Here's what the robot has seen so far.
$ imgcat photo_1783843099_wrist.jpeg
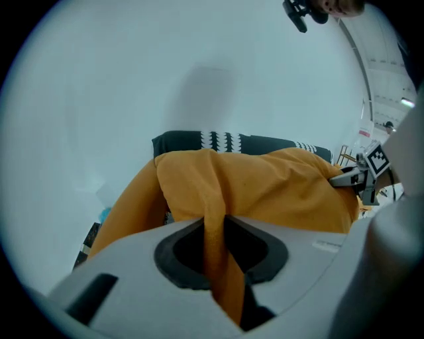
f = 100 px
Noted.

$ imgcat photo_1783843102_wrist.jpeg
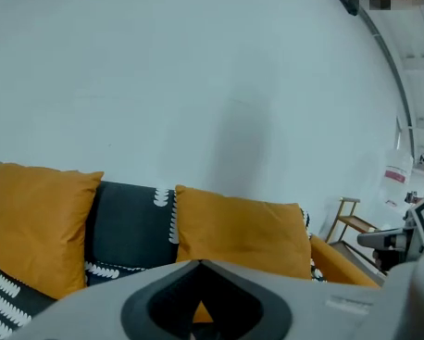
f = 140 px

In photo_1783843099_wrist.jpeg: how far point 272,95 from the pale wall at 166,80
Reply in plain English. ~507 mm
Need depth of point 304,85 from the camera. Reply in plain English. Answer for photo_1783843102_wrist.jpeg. The camera is 561 mm from point 304,85.
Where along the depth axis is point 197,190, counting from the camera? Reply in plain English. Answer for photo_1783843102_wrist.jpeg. The depth is 416 mm.
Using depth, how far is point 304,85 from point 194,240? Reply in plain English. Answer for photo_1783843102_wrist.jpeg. Straight line: 783 mm.
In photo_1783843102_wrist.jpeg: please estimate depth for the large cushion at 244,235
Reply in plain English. It's about 359 mm away.
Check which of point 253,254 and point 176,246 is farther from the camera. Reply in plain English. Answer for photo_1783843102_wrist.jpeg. Point 176,246 is the more distant one.
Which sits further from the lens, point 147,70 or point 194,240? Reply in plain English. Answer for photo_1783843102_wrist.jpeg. It would be point 147,70.
